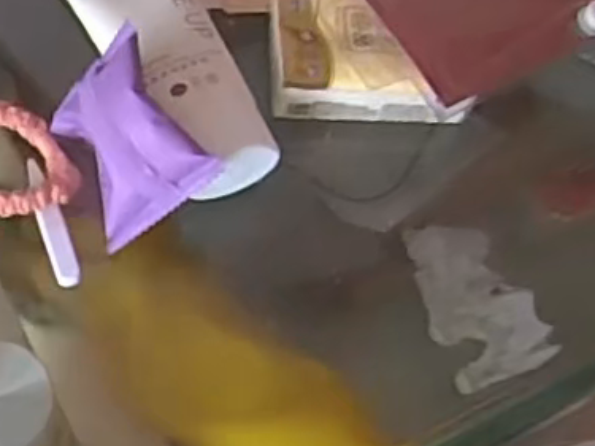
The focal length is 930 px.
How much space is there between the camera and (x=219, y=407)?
0.413 meters

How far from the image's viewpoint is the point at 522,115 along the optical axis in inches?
26.23

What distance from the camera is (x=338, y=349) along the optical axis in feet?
2.233

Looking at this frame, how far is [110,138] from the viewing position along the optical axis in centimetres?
31.7

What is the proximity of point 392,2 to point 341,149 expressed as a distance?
0.292m

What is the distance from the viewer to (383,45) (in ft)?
1.180

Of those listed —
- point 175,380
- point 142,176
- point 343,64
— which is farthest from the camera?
point 175,380

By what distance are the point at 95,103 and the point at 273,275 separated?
14.59 inches

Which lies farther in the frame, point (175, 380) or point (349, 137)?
point (349, 137)

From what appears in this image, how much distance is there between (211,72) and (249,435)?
16.4cm

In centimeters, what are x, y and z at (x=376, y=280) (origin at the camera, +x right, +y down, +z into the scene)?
(5.4, 4.0, 66.6)

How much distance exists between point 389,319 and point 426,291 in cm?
3.5

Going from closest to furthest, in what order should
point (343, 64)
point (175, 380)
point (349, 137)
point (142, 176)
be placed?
point (142, 176) < point (343, 64) < point (175, 380) < point (349, 137)

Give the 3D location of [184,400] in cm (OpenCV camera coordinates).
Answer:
(-5.0, 7.9, 41.1)

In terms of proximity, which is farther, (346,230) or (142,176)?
(346,230)

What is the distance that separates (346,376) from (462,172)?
0.546 feet

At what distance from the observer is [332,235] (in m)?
0.663

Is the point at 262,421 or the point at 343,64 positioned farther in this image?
the point at 262,421

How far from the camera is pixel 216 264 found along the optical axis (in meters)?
0.679

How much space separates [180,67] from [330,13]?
2.49 inches

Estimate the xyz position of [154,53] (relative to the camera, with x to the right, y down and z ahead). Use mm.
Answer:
(-54, -64, 350)

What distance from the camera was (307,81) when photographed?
1.155 feet

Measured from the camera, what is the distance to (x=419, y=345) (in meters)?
0.676
